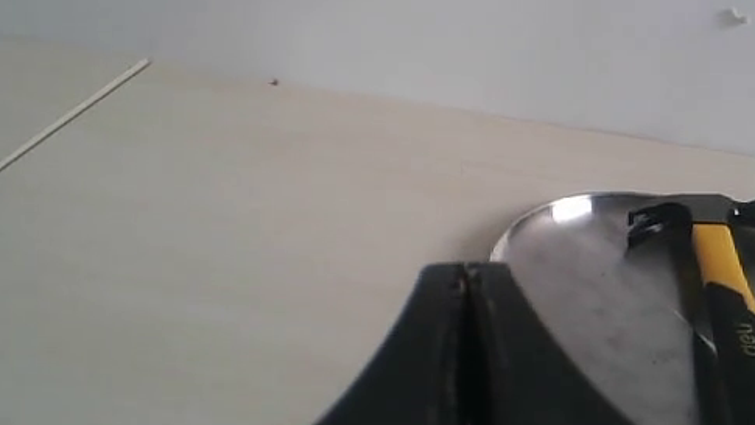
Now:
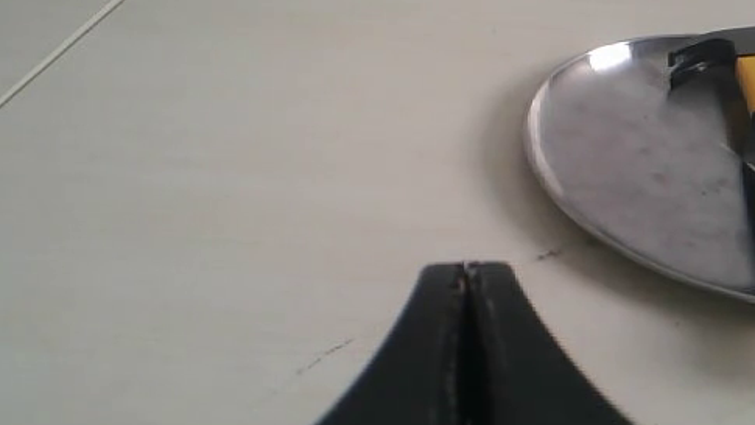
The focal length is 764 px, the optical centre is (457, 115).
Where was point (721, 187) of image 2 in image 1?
[672, 358]
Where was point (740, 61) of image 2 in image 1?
[695, 228]
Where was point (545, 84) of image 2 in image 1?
[508, 231]
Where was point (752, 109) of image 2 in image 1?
[705, 280]
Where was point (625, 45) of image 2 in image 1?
[587, 199]
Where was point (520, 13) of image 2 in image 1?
[488, 153]
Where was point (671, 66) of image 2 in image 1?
[630, 225]
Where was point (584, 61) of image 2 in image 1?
[547, 211]
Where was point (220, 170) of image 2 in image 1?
[171, 293]
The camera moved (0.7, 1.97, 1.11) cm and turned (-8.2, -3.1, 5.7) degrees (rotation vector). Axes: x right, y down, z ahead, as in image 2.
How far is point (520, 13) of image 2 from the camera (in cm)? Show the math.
In image 1: (488, 153)
Lens distortion: small
Without the rotation = (488, 153) rotated by (8.2, 3.1, -5.7) degrees = (528, 38)
Disparity in y = 38 - 13 = 25 px
Pixels from centre = 38 - 115 = -77 px
Depth = (focal length * move down - pixels from centre * move ahead) / disparity = (764 * 1.97 - (-77) * 1.11) / 25 = (1505.08 - (-85.47)) / 25 = 1590.55 / 25 = 63.6 cm
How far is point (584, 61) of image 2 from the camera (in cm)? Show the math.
In image 1: (547, 211)
Lens distortion: small
Without the rotation = (547, 211) rotated by (8.2, 3.1, -5.7) degrees = (592, 90)
Disparity in y = 90 - 61 = 29 px
Pixels from centre = 90 - 115 = -25 px
Depth = (focal length * move down - pixels from centre * move ahead) / disparity = (764 * 1.97 - (-25) * 1.11) / 29 = (1505.08 - (-27.75)) / 29 = 1532.83 / 29 = 52.9 cm
